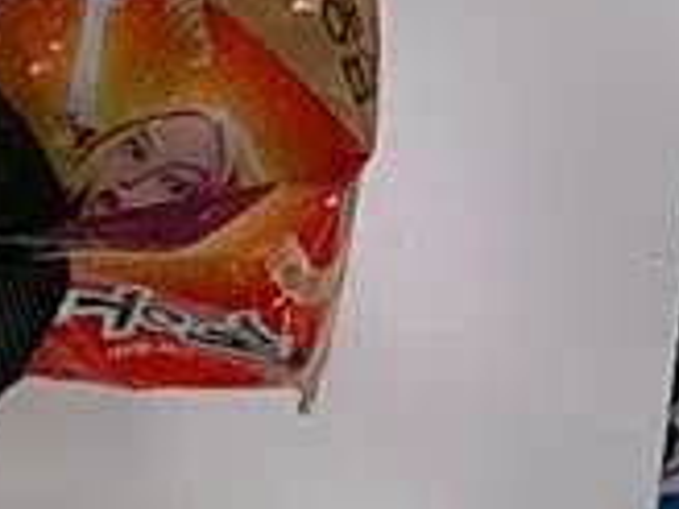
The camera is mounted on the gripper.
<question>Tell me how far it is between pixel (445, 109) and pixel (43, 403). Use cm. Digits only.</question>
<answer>18.6</answer>
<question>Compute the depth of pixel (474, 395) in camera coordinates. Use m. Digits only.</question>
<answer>0.447</answer>
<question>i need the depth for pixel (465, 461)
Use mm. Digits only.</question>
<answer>469</answer>
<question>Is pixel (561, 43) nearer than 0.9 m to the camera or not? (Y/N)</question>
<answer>Y</answer>
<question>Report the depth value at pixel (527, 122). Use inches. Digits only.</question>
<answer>15.4</answer>
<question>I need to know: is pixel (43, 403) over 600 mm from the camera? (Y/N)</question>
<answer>N</answer>
